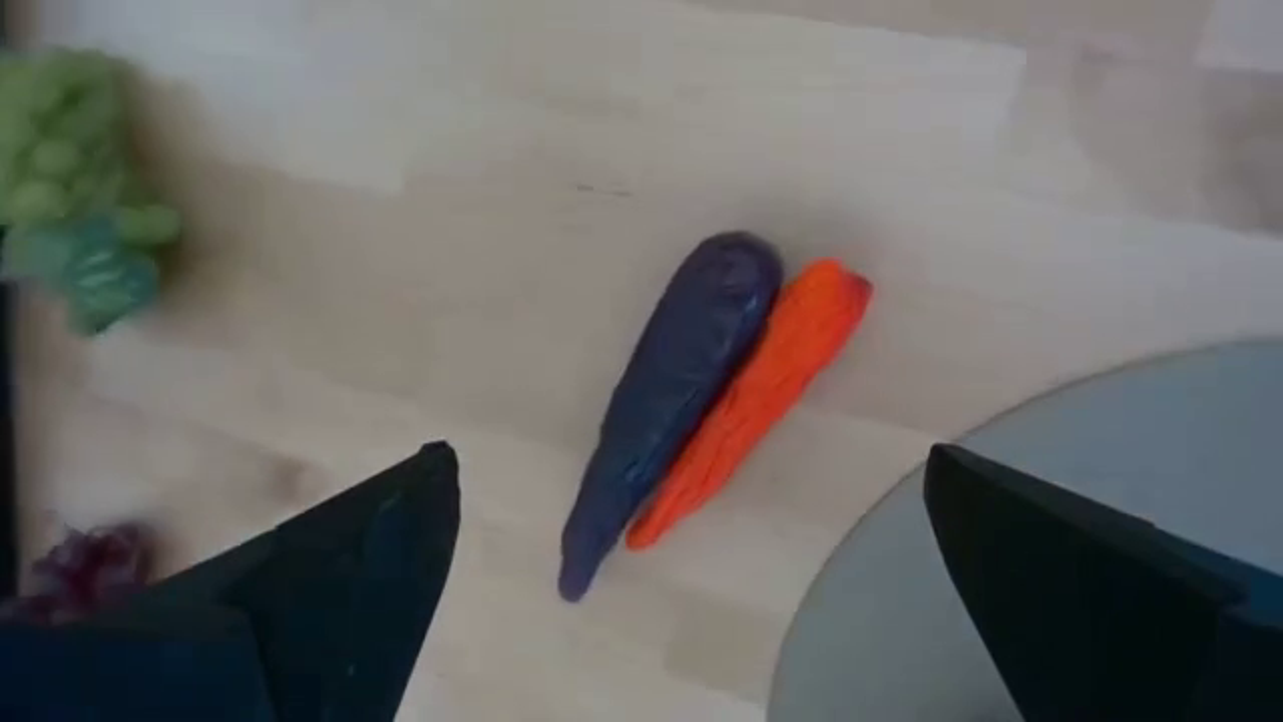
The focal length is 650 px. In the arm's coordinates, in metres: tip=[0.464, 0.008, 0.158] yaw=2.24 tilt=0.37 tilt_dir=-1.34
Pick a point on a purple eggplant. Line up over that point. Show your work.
Purple eggplant: pixel (706, 321)
Spot straight below the gripper: (788, 342)
Error right in the image ≈ -0.028 m
Error up in the image ≈ 0.007 m
Image right, in the arm's axes = (cos(yaw), sin(yaw)) = (cos(2.24), sin(2.24)) = (-0.620, 0.784)
Image up, in the arm's axes = (-sin(yaw), cos(yaw)) = (-0.784, -0.620)
Move = error right * image right + error up * image up = -0.028 * (-0.620, 0.784) + 0.007 * (-0.784, -0.620) = (0.012, -0.026) m
Target = tip + move = (0.464, 0.008) + (0.012, -0.026) = (0.476, -0.018) m
Distance to move = sqrt(0.012^2 + (-0.026)^2) = 0.029 m
Lined up before the move (within 0.02 m)? 0.029 >= 0.02, so no
